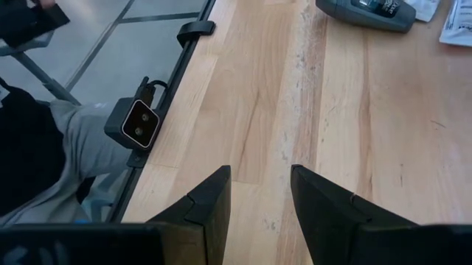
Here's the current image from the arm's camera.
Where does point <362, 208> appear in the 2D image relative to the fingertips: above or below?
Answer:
Point <362, 208> appears below the fingertips in the 2D image.
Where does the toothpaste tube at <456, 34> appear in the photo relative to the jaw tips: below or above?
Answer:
The toothpaste tube at <456, 34> appears above the jaw tips in the photo.
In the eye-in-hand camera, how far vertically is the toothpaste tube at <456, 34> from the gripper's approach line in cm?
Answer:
Nudge it 6.7 cm up.
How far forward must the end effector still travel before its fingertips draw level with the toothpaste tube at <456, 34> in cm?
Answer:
Close to 17.5 cm.
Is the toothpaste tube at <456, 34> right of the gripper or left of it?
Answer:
Right, no doubt.
